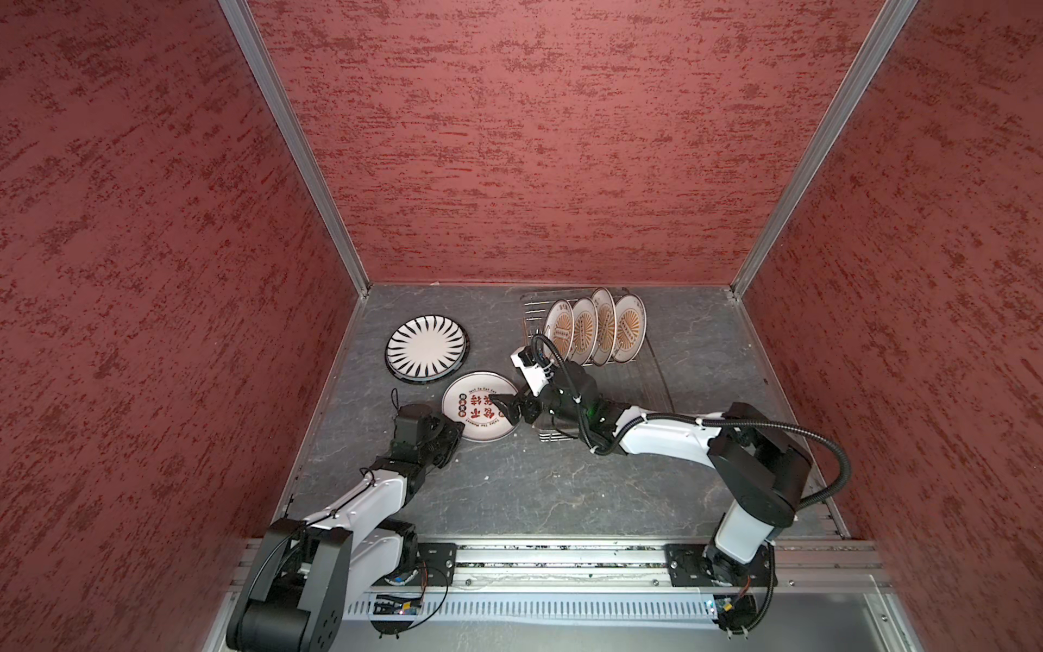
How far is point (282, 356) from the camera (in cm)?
87.4
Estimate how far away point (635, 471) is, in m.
0.88
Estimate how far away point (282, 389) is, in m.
0.88
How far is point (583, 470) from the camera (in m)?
0.88
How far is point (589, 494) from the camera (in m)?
0.84
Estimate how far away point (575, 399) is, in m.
0.64
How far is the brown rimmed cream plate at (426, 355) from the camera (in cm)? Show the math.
Physical size ~ 22.7 cm
Edges: (383, 355), (469, 355)
Apparent size = 469 - 383 = 86 px
Focal length ~ 390 px
Distance = focal length * physical size / apparent size = 390 * 22.7 / 86 = 102.9 cm
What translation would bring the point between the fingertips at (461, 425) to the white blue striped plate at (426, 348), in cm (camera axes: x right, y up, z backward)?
-12.3, 17.0, -15.3
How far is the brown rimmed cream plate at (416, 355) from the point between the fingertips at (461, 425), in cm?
24.6
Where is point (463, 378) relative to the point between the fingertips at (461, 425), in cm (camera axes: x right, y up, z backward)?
-1.0, 9.8, -8.4
